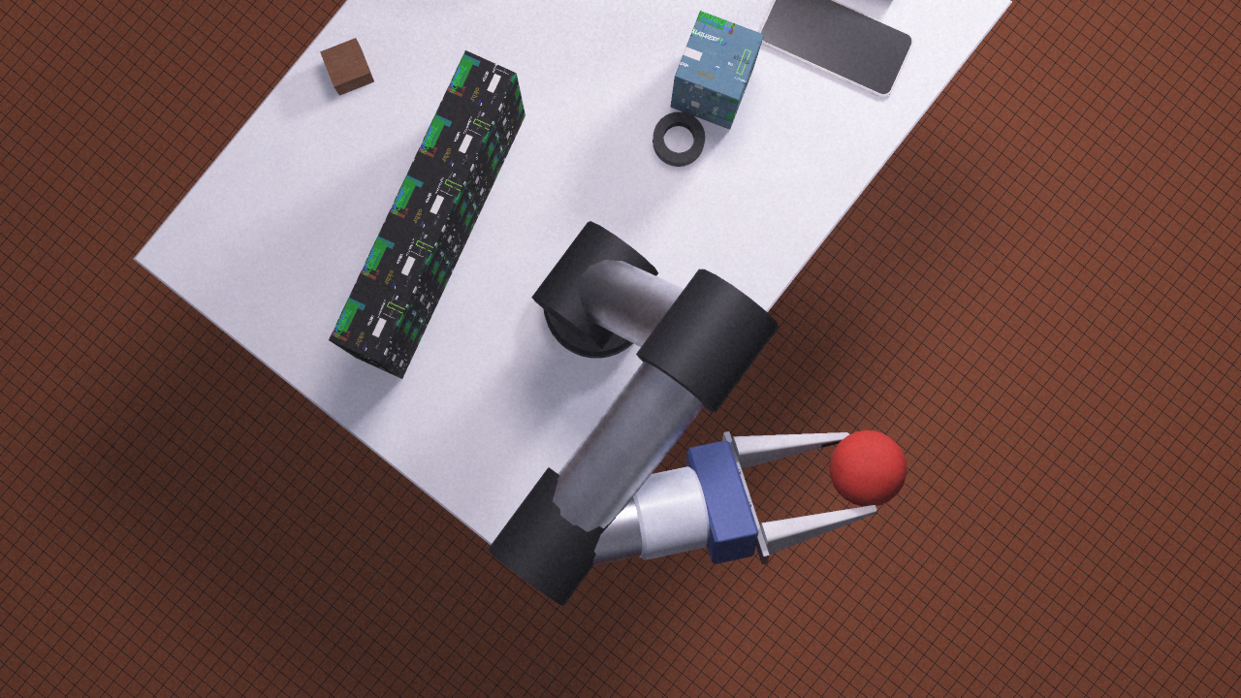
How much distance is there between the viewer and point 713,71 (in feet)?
5.97

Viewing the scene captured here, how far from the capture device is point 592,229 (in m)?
1.74

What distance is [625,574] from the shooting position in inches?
102.02

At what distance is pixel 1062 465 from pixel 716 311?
1.22 meters

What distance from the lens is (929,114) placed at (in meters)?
2.65

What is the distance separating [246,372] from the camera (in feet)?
8.58

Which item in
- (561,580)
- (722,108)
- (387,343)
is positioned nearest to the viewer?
(561,580)

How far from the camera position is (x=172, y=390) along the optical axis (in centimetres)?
261.3

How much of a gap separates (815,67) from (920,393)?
78.3 centimetres

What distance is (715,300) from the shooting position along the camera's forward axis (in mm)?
1536

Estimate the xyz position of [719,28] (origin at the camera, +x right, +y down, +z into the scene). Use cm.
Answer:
(9.7, -31.4, 182.5)

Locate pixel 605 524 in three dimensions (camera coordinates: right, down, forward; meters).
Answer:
(-0.013, 0.152, 1.610)

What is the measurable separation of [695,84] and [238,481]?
1.08m

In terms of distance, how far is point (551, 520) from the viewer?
5.251 ft

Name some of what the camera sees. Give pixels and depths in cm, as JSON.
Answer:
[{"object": "box", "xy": [715, 70], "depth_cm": 182.1}, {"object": "cube", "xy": [347, 66], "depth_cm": 191.8}]

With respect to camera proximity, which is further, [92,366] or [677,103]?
[92,366]

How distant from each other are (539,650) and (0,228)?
0.97 m

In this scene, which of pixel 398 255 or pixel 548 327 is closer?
pixel 398 255
